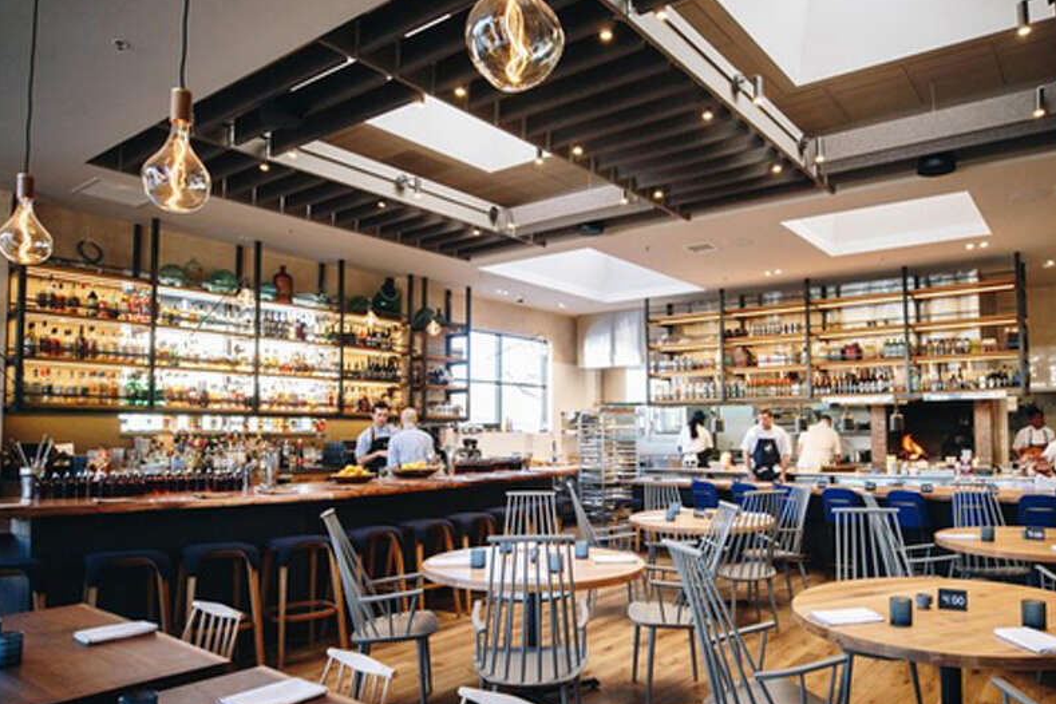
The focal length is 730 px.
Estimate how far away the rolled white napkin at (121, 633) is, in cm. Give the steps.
Edge pixels: (74, 640), (157, 624)
Real size: about 30.6 cm
Size in pixels = sqrt((157 - 74)^2 + (640 - 624)^2) = 85 px
Distance = focal length * real size / size in pixels = 730 * 30.6 / 85 = 262.8 cm
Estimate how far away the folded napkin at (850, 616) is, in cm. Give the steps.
Edge pixels: (811, 619), (881, 615)
Real size: about 27.2 cm
Size in pixels = sqrt((881 - 811)^2 + (619 - 615)^2) = 70 px
Distance = focal length * real size / size in pixels = 730 * 27.2 / 70 = 283.7 cm
